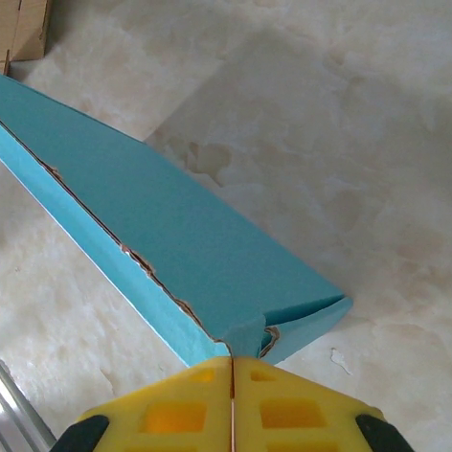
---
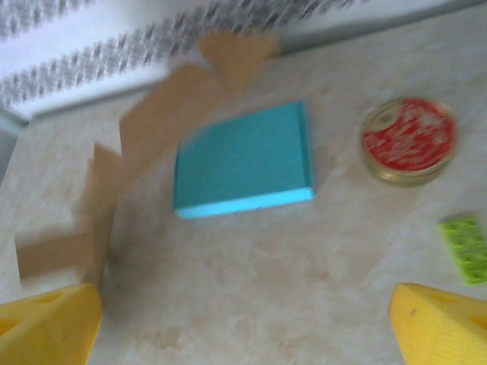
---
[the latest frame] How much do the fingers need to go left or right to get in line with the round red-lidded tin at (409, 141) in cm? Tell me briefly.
I'd say 18 cm right.
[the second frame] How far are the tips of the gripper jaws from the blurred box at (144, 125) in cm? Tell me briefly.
I'd put it at 31 cm.
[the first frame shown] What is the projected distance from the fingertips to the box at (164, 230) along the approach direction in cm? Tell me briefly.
6 cm forward.
